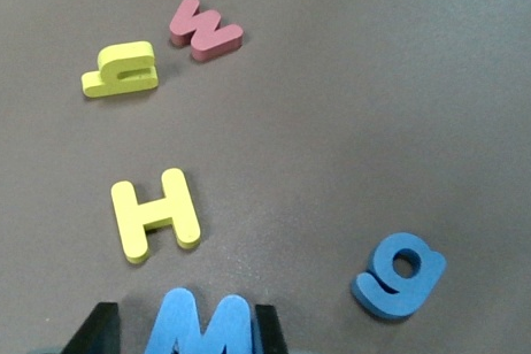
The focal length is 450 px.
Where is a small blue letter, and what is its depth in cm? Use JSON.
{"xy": [389, 294], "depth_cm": 15.9}
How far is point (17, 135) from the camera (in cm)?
19.3
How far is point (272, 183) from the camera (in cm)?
18.5
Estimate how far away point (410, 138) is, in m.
0.195
